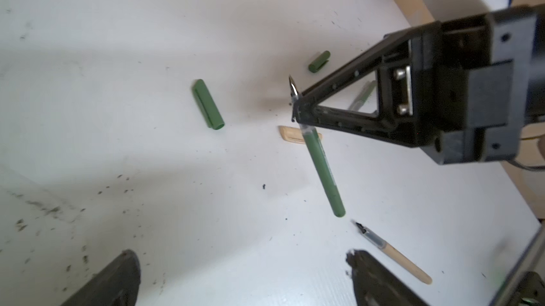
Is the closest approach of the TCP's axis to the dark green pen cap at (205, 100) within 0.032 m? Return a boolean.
false
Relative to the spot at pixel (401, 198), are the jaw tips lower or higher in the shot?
lower
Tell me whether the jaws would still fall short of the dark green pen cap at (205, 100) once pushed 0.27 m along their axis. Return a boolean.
false
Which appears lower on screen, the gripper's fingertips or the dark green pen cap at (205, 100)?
the gripper's fingertips
